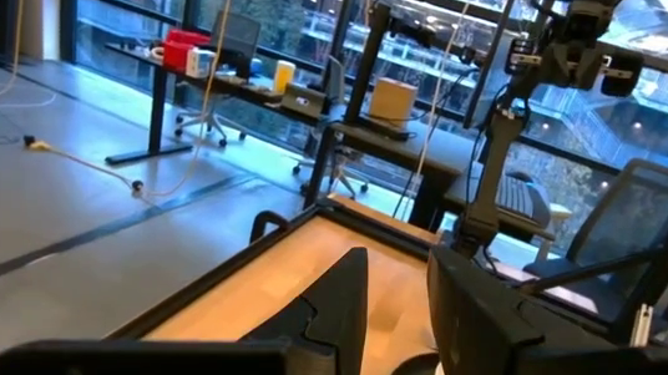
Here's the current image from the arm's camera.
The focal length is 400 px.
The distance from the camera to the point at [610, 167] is 9.1 ft.
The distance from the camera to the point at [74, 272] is 6.1 ft.
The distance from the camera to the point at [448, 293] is 0.3 ft.
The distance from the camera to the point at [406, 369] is 1.8 ft.
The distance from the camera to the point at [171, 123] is 11.8 ft.
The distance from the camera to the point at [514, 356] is 0.2 ft.
